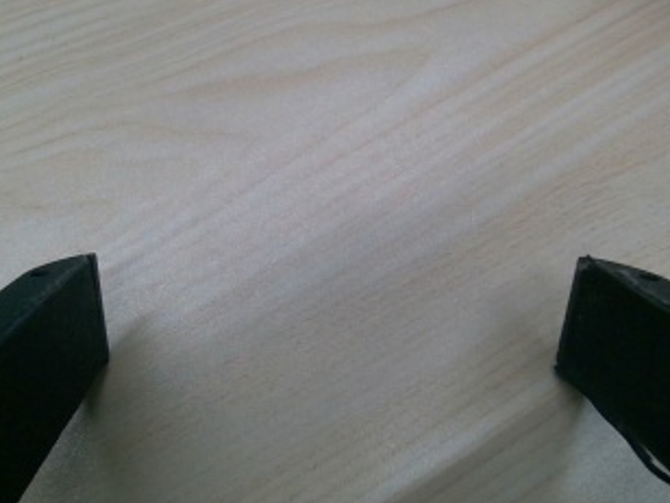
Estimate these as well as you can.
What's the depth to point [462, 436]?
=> Somewhere near 8.9 cm.
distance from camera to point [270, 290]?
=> 9.9 cm.
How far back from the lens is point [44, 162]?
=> Close to 10.9 cm.
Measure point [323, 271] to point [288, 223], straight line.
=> Approximately 1.4 cm.
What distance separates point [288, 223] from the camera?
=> I'd say 10.6 cm.
